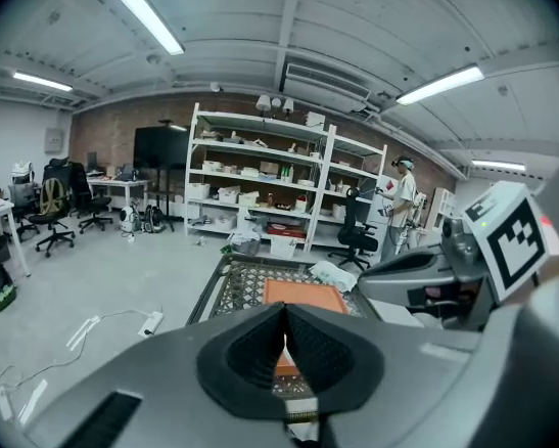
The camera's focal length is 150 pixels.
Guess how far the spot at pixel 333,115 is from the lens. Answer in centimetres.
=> Its depth is about 225.9 centimetres.
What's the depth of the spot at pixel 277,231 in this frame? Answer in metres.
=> Depth: 2.268 metres.
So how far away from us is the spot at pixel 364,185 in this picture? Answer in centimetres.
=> It's roughly 247.2 centimetres from the lens.
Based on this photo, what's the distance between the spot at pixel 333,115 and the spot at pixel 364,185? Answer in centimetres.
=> Just about 134.8 centimetres.
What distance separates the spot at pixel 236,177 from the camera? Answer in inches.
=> The camera is 77.2 inches from the spot at pixel 236,177.
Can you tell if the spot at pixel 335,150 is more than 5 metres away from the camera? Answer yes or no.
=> No
